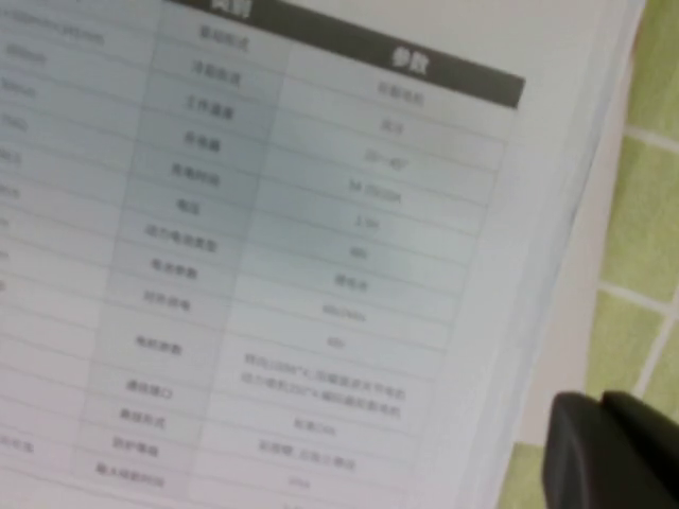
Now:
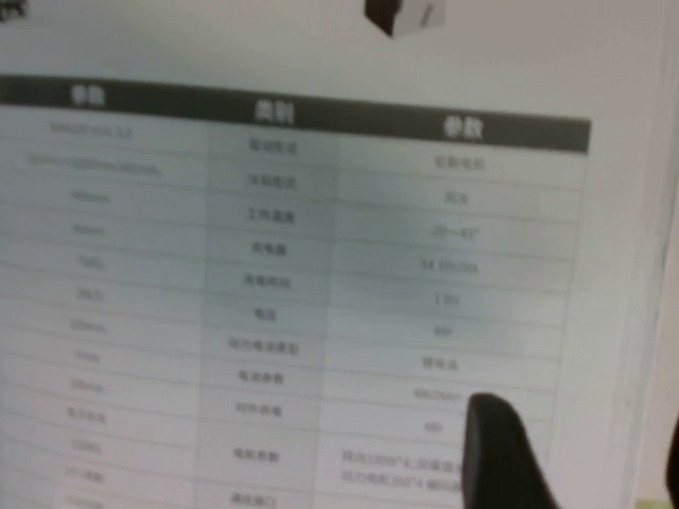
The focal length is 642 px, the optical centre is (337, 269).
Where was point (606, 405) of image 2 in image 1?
[492, 344]
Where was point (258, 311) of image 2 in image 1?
[181, 202]
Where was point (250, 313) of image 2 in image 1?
[173, 203]
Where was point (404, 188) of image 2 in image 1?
[346, 107]
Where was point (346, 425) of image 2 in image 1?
[250, 329]
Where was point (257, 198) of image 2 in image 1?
[199, 89]
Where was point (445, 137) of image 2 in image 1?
[392, 66]
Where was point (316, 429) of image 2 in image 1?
[220, 329]
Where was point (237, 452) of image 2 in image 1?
[139, 339]
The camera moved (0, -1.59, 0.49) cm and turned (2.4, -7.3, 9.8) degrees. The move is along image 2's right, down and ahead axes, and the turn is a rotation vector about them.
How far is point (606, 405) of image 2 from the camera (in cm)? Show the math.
In image 1: (492, 344)
Lens distortion: small
Without the rotation = (492, 344) rotated by (-2.4, 7.3, -9.8) degrees = (596, 339)
Disparity in y = 339 - 405 = -66 px
Pixels from centre = 339 - 269 = 70 px
Depth = (focal length * move down - pixels from centre * move ahead) / disparity = (642 * (-1.59) - 70 * 0.49) / (-66) = (-1020.78 - 34.3) / (-66) = -1055.08 / (-66) = 16.0 cm
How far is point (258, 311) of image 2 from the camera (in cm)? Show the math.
In image 1: (181, 202)
Lens distortion: small
Without the rotation = (181, 202) rotated by (-2.4, 7.3, -9.8) degrees = (259, 250)
Disparity in y = 250 - 311 = -61 px
Pixels from centre = 250 - 269 = -19 px
Depth = (focal length * move down - pixels from centre * move ahead) / disparity = (642 * (-1.59) - (-19) * 0.49) / (-61) = (-1020.78 - (-9.31)) / (-61) = -1011.47 / (-61) = 16.6 cm
